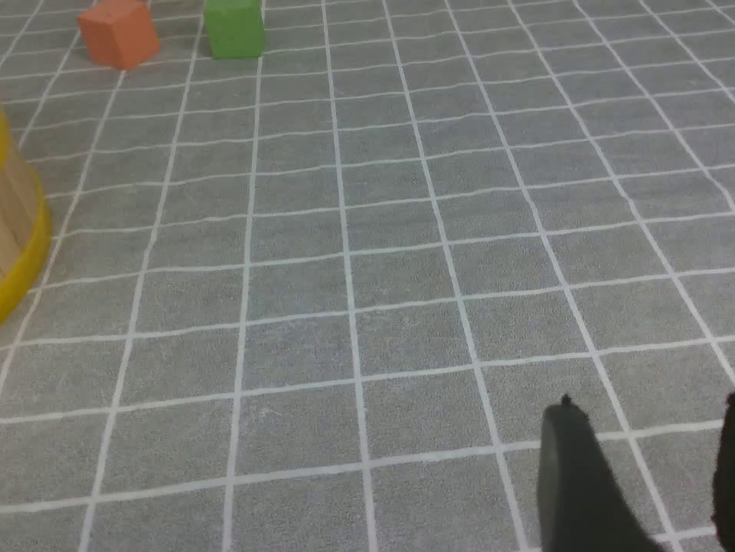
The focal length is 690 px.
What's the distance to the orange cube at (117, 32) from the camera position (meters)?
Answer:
0.492 meters
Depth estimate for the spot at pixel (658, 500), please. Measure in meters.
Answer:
0.233 meters
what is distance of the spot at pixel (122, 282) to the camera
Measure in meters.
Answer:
0.335 meters
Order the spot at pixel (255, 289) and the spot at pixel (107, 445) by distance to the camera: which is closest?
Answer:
The spot at pixel (107, 445)
